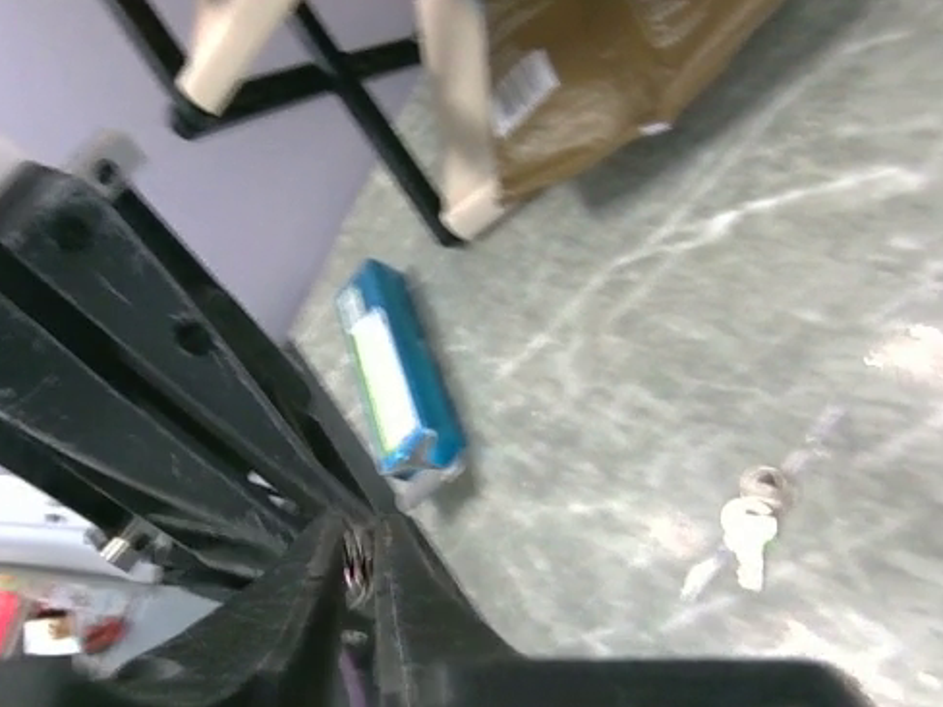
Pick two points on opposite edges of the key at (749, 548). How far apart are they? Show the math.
Actual span ≈ 4.2 cm
Opposite edges: (749, 497), (749, 590)
Span in pixels = 590 − 497 = 93 px
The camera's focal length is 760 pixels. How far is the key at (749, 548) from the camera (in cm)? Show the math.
Depth = focal length × actual span ÷ span in pixels = 760 × 4.2 ÷ 93 = 34.3 cm
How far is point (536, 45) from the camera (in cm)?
45.9
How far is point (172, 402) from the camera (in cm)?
17.0
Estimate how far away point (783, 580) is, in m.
0.33
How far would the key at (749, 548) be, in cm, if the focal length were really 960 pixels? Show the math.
Depth = focal length × actual span ÷ span in pixels = 960 × 4.2 ÷ 93 = 43.4 cm
